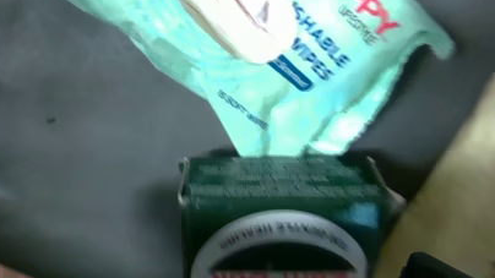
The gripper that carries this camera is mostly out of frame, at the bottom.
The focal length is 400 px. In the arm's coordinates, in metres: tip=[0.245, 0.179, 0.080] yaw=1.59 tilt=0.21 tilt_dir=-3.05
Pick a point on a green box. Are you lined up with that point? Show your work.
Green box: at (281, 246)
Spot straight below the gripper: (202, 233)
Error right in the picture ≈ 0.023 m
Error up in the picture ≈ -0.004 m
Picture right, in the arm's axes = (cos(yaw), sin(yaw)) = (cos(1.59), sin(1.59)) = (-0.019, 1.000)
Picture up, in the arm's axes = (-sin(yaw), cos(yaw)) = (-1.000, -0.019)
Move = error right × picture right + error up × picture up = 0.023 × (-0.019, 1.000) + (-0.004) × (-1.000, -0.019) = (0.004, 0.023) m
Goal = tip + move = (0.245, 0.179) + (0.004, 0.023) = (0.249, 0.202) m
Distance to move = √(0.004² + 0.023²) = 0.023 m
Lined up (within 0.02 m)? 0.023 ≥ 0.02, so no
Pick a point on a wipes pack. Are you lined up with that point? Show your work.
Wipes pack: at (226, 0)
Spot straight below the gripper: (202, 233)
Error right in the picture ≈ 0.006 m
Error up in the picture ≈ 0.066 m
Picture right, in the arm's axes = (cos(yaw), sin(yaw)) = (cos(1.59), sin(1.59)) = (-0.019, 1.000)
Picture up, in the arm's axes = (-sin(yaw), cos(yaw)) = (-1.000, -0.019)
Move = error right × picture right + error up × picture up = 0.006 × (-0.019, 1.000) + 0.066 × (-1.000, -0.019) = (-0.066, 0.005) m
Goal = tip + move = (0.245, 0.179) + (-0.066, 0.005) = (0.179, 0.184) m
Distance to move = √((-0.066)² + 0.005²) = 0.066 m
Lined up (within 0.02 m)? 0.066 ≥ 0.02, so no
